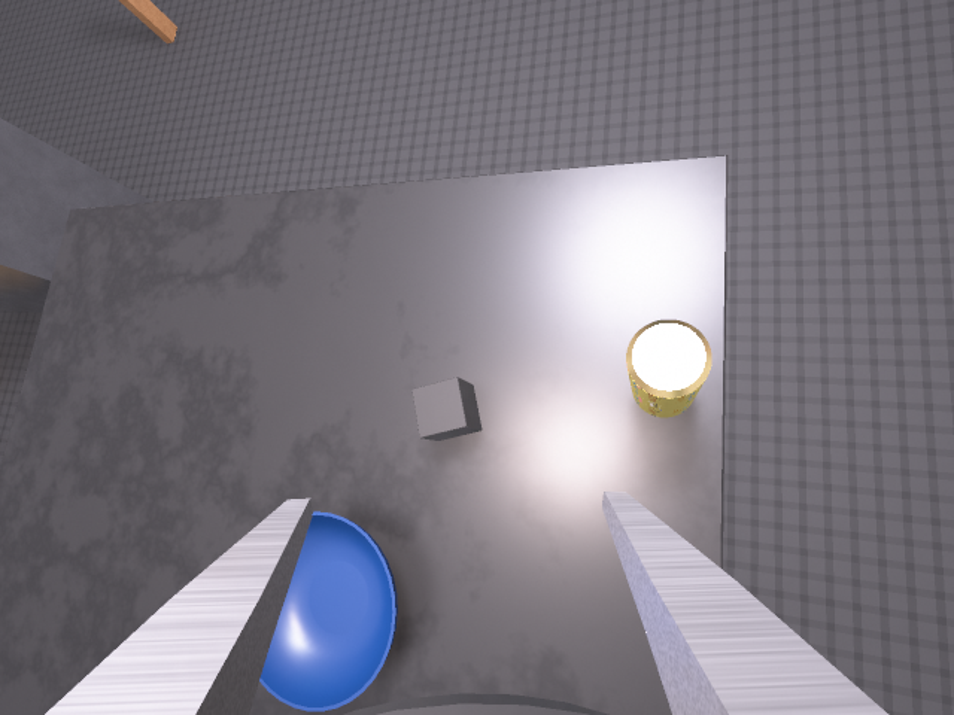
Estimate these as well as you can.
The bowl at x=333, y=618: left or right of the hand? Confirmed: left.
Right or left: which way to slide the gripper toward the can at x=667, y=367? Right, judging by the image.
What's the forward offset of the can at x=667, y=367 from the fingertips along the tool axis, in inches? About 7.0 inches, forward only.
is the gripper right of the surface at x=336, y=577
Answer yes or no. Yes
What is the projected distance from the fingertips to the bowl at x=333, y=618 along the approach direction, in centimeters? 25.5 centimeters more.
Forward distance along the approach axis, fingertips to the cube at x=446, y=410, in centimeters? Around 29.4 centimeters forward.
